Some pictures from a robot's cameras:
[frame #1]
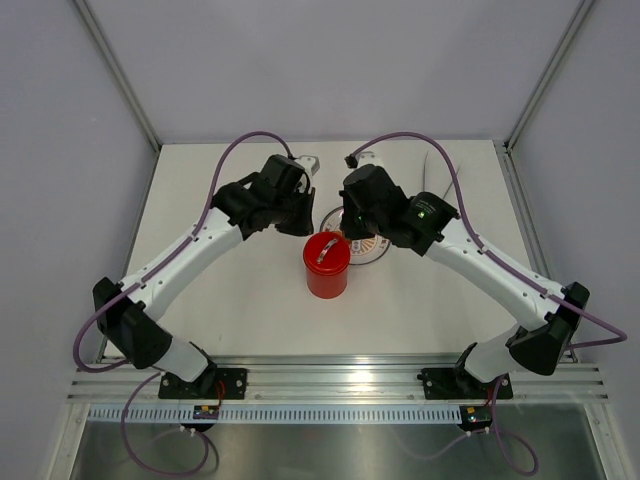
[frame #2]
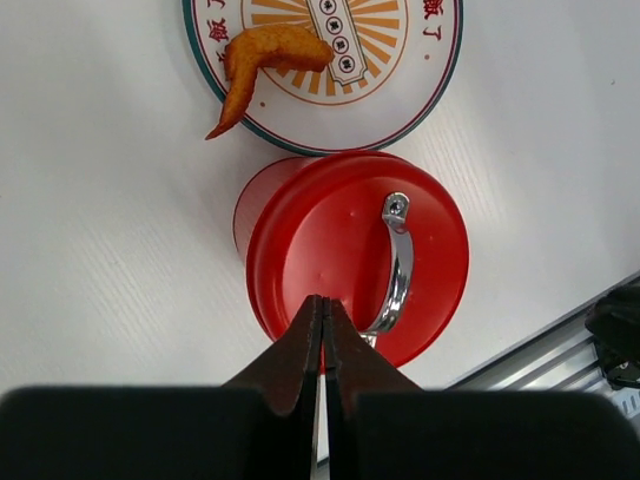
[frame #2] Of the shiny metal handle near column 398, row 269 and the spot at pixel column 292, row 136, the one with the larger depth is the spot at pixel column 292, row 136.
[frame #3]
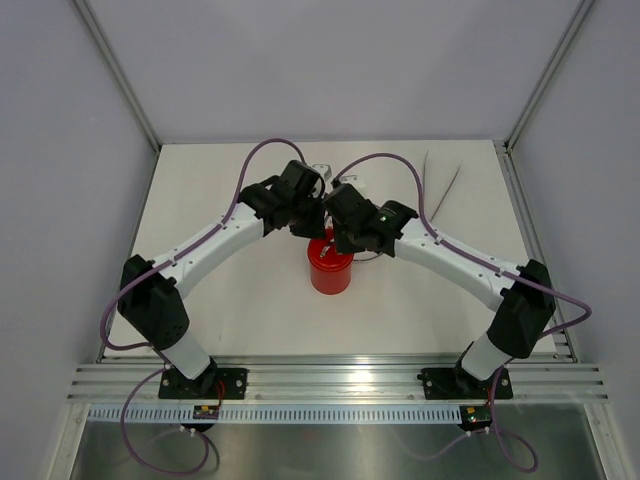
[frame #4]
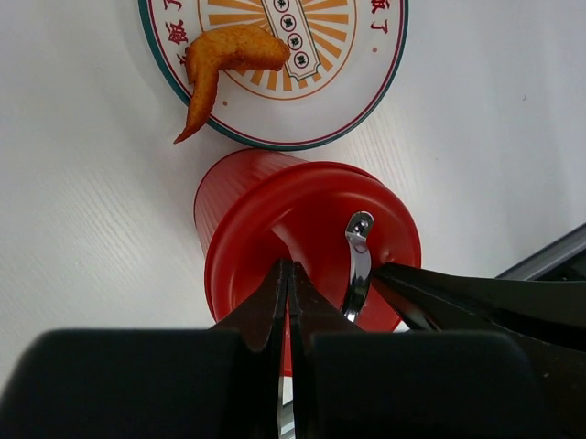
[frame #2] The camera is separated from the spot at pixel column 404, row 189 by 0.202 m.
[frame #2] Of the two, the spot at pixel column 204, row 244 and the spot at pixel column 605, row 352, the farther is the spot at pixel column 605, row 352.
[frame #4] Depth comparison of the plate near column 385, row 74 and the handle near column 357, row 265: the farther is the plate.
